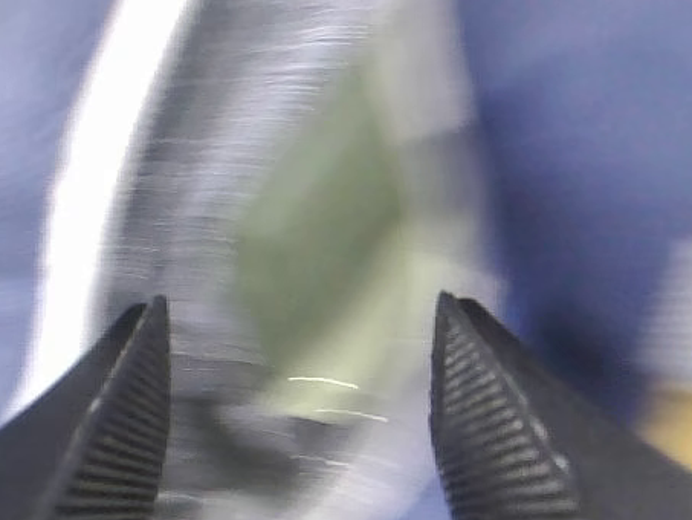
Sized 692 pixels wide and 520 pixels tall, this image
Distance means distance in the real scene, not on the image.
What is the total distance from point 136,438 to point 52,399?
16 mm

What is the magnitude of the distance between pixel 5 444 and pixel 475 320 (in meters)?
0.062

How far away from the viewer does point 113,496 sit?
0.302 ft

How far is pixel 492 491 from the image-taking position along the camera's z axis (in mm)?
94

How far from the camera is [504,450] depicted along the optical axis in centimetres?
8.9

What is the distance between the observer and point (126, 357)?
0.096 m

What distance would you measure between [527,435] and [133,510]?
0.173 feet

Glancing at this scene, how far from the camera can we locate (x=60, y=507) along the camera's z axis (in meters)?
0.071

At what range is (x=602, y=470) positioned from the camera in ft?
0.251

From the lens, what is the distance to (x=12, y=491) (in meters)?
0.070

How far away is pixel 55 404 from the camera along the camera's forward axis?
0.086 m

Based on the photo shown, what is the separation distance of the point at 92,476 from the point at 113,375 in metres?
0.013

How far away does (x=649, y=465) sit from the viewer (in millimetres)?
78

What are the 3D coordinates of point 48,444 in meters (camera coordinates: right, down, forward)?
(-0.031, 0.019, 0.078)

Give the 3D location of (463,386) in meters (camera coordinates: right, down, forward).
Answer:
(0.016, 0.017, 0.103)

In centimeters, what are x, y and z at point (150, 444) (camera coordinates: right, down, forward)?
(-2.8, 2.6, 10.8)
